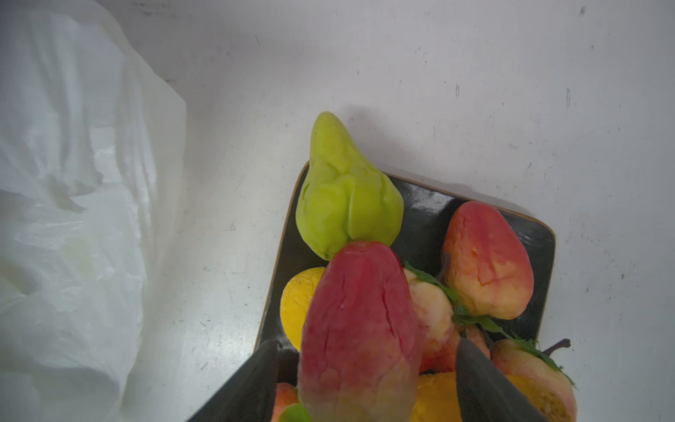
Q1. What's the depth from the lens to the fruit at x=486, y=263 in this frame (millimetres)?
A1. 145 mm.

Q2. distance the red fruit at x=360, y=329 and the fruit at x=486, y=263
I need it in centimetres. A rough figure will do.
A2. I'd say 10 cm.

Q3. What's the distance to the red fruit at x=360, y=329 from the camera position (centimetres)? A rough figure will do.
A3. Approximately 9 cm.

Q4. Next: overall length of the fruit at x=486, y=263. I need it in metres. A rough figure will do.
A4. Approximately 0.07 m.

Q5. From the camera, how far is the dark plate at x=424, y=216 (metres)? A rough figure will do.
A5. Roughly 0.18 m.

